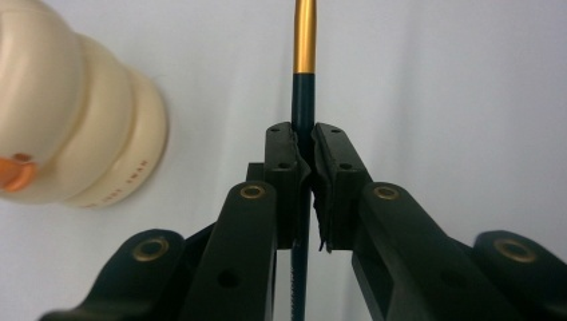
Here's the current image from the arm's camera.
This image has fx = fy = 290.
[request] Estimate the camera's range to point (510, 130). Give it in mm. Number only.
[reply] 150
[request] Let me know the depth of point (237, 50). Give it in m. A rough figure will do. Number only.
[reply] 0.21
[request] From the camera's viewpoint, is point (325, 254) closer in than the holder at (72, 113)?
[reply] No
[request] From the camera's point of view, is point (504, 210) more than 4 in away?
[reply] Yes
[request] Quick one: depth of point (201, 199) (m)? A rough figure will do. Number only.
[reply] 0.19
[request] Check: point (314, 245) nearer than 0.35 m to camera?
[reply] Yes
